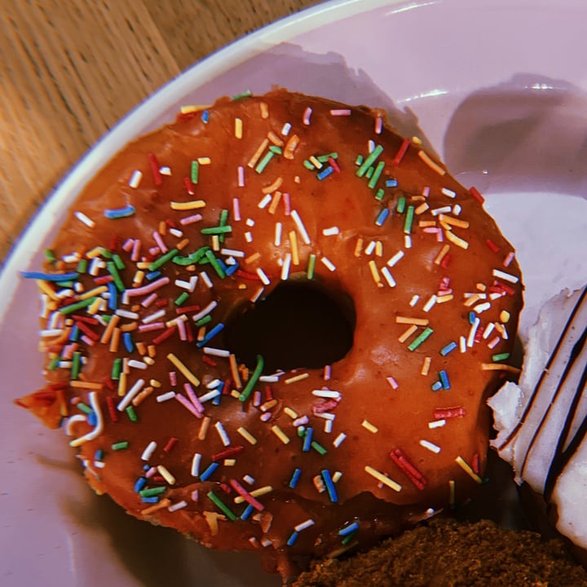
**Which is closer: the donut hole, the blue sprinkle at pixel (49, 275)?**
blue sprinkle

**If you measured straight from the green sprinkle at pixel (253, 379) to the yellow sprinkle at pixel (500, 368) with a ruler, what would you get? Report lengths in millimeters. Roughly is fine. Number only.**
46

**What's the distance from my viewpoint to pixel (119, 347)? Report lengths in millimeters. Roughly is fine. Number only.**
201

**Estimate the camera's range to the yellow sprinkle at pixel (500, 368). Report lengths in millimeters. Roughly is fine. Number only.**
202

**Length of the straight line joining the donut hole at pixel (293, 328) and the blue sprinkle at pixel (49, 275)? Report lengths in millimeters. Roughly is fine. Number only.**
56

